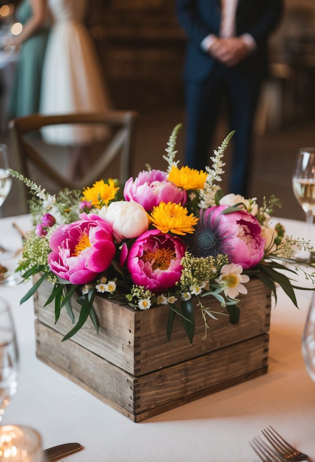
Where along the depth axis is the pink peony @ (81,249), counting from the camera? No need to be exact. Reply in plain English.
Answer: That's 1.17 meters.
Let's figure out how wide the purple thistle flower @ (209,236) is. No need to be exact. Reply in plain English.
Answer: That'd be about 0.07 meters.
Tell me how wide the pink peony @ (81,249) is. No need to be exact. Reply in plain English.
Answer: Approximately 0.10 meters.
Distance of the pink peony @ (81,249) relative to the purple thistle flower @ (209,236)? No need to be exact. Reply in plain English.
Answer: approx 0.18 meters
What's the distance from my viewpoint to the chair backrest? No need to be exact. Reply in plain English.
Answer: The depth is 2.54 meters.
